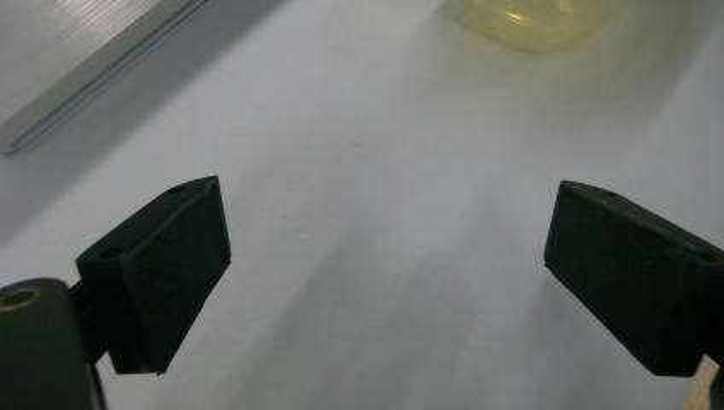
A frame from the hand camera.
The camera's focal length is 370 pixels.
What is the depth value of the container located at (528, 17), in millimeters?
172 mm.

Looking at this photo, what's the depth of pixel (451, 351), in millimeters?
116 mm.

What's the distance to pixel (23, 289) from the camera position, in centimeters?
6.4 cm.

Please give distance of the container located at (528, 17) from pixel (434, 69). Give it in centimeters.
5.2 cm.

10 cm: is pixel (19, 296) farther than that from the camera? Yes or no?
No.

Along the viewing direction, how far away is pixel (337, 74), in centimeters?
17.2 cm.

